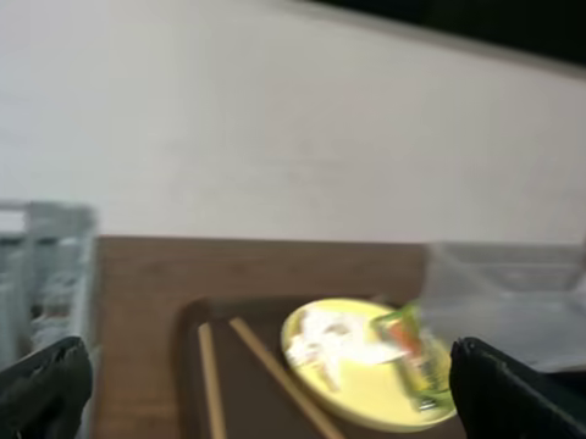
Before grasping the yellow plate @ x=371, y=403, should you move the gripper right?
=> Yep
Does the thin wooden chopstick @ x=311, y=412 sit on the left-hand side of the gripper in this picture?
=> Nope
What's the distance from my viewpoint to the thin wooden chopstick @ x=311, y=412? No need to be exact. Spell it out.
=> Three hundred forty-three millimetres
What's the z-distance of the yellow plate @ x=371, y=403 from the camera? No need to be exact. Spell it out.
=> Three hundred sixty-five millimetres
